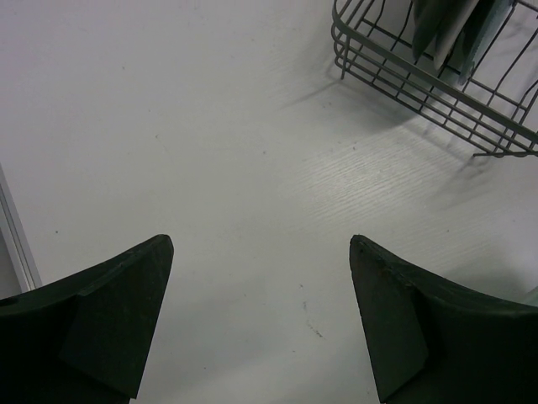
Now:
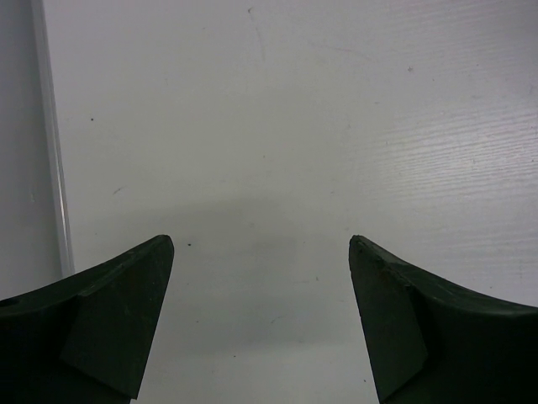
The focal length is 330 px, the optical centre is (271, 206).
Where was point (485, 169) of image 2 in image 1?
[320, 200]
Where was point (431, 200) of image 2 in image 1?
[297, 226]
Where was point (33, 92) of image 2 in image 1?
[1, 223]
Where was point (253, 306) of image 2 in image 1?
[208, 328]
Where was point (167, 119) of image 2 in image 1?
[116, 218]
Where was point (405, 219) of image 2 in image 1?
[286, 241]
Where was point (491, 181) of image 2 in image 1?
[326, 206]
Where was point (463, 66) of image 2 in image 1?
[291, 145]
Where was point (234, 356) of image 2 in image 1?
[204, 368]
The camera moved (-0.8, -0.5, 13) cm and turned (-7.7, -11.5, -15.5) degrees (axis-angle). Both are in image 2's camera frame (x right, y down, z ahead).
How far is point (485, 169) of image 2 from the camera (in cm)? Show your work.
Same point in image 1: (320, 200)
Lens distortion: small
With the camera's turn undone = (320, 200) rotated by (7.7, 11.5, 15.5) degrees = (397, 178)
Shift in x = 397 - 485 = -88 px
Pixels from centre = 397 - 271 = 126 px
Depth = (focal length × move right - pixels from centre × move ahead) / shift = (330 × (-0.8) - 126 × 13) / (-88) = (-264 - 1638) / (-88) = -1902 / (-88) = 21.6 cm
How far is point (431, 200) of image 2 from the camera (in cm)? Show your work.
Same point in image 1: (297, 226)
Lens distortion: small
With the camera's turn undone = (297, 226) rotated by (7.7, 11.5, 15.5) degrees = (364, 198)
Shift in x = 364 - 431 = -67 px
Pixels from centre = 364 - 271 = 93 px
Depth = (focal length × move right - pixels from centre × move ahead) / shift = (330 × (-0.8) - 93 × 13) / (-67) = (-264 - 1209) / (-67) = -1473 / (-67) = 22.0 cm
